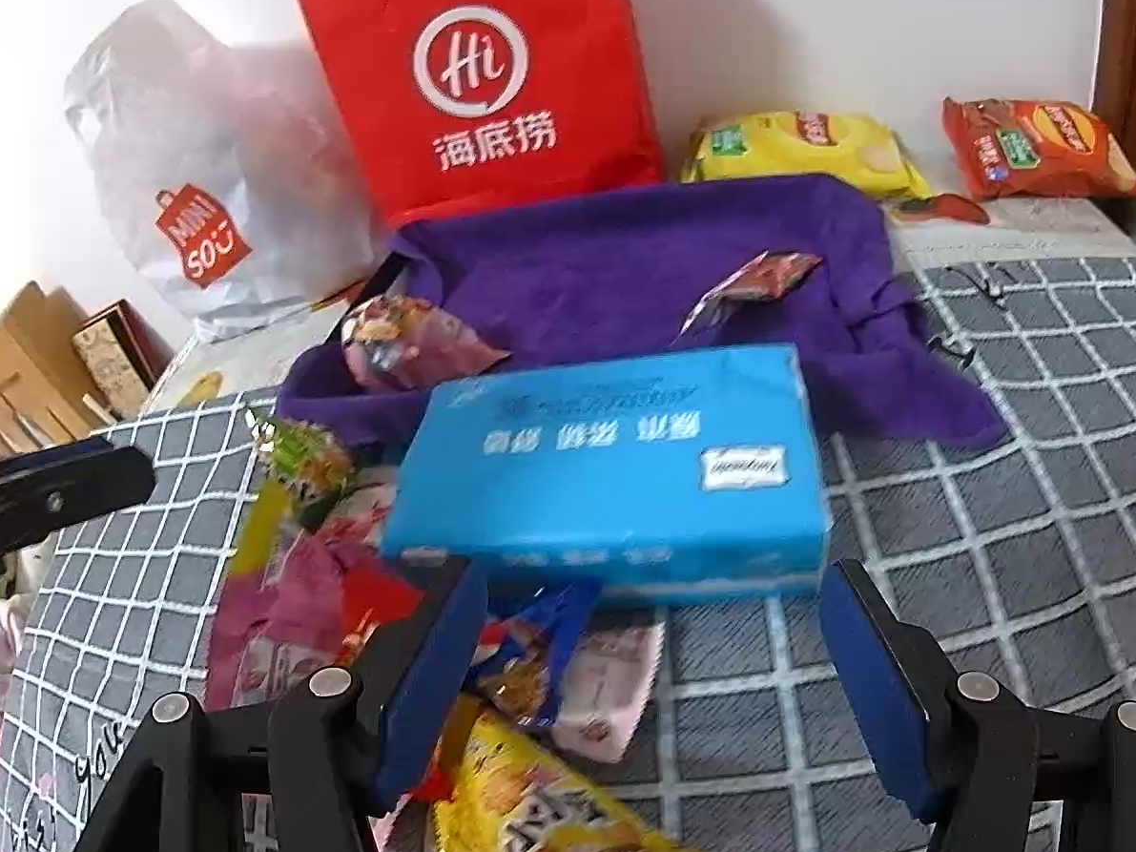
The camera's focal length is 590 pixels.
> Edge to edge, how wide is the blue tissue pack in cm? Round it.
9 cm
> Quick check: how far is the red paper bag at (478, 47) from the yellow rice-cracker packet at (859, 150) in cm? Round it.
29 cm
